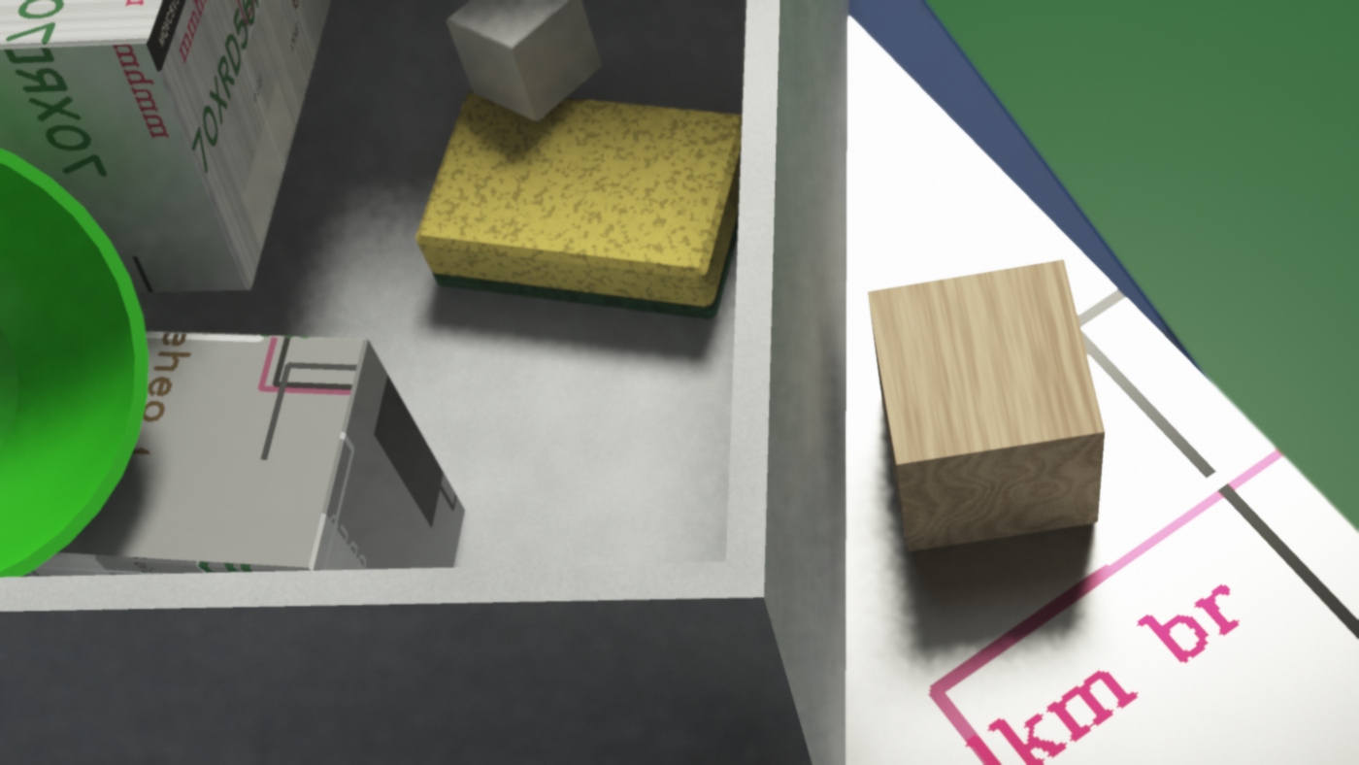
What distance is the sponge seen at 588,205 from the camera at? In centimetres, please.
54.0 centimetres

Judge whether point 119,531 lies more than 18 centimetres away from the camera.
yes

Say how far point 535,341 is from the sponge seen at 588,205. In centimetres, please.
4.2 centimetres

In terms of depth, which comes first from the camera: the cube seen at 988,405 or the block seen at 524,51?
the cube

Find which of point 335,451 and point 196,322 lies farther from the camera.
point 196,322

